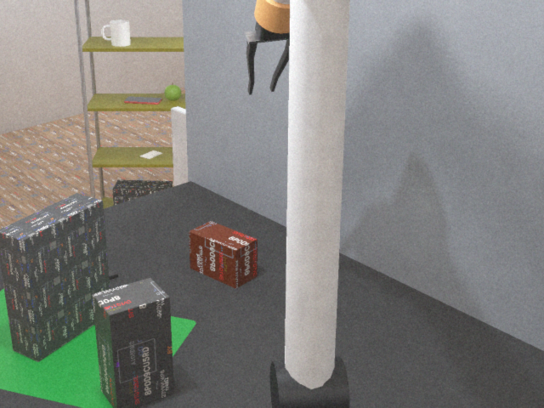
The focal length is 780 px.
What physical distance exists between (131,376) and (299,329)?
11.97 inches

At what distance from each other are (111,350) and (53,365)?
0.641ft

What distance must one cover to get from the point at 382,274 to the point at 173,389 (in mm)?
507

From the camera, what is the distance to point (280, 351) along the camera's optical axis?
49.30 inches

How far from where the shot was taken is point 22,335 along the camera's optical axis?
3.967 ft

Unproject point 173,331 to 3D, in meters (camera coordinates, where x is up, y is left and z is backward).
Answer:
(-0.212, 0.163, -1.297)

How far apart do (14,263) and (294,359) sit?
472mm

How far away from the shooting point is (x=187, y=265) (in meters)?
1.504

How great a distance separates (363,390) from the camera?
3.825 ft

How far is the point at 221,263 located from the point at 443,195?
1.354ft

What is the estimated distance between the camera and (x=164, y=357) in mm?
1114

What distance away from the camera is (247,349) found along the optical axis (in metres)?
1.255

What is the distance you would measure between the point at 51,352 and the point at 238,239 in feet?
1.280

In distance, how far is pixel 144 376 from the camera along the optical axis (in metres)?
1.106

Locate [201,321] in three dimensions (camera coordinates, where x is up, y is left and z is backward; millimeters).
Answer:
(-200, 119, -1327)

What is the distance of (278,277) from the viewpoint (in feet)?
4.817

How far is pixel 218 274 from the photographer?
144.6cm

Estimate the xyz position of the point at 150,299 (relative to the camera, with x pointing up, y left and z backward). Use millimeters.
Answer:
(-131, 168, -1073)
